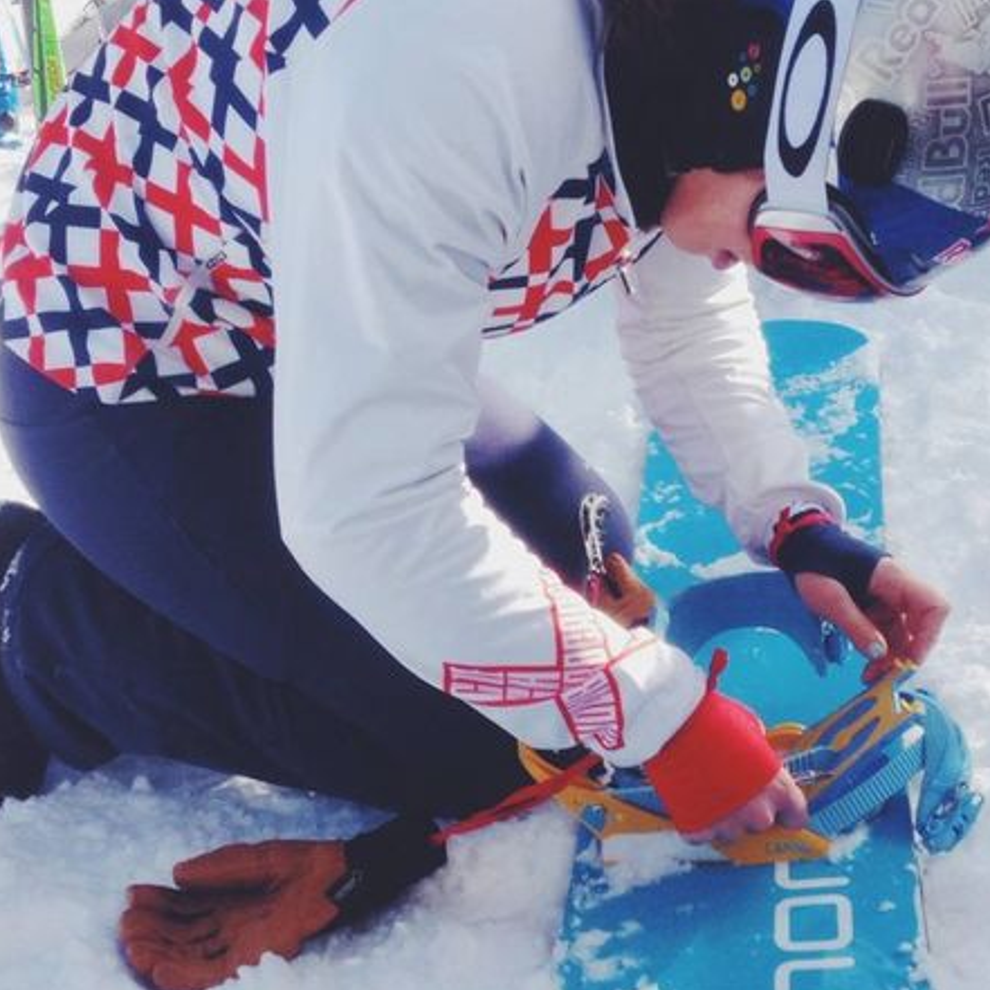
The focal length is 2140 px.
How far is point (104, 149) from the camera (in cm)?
153.8
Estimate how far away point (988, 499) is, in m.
2.079
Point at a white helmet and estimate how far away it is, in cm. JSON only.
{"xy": [899, 70], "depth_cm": 126.4}
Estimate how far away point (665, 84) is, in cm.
132.9
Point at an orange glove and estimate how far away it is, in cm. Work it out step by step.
Location: (266, 901)
Endpoints: (122, 950), (441, 842)
Apparent size = √((441 - 122)² + (950 - 842)²) = 337 px
Physical size ≈ 25.2 cm
Distance = focal length × physical size / apparent size = 2140 × 25.2 / 337 = 160.0 cm
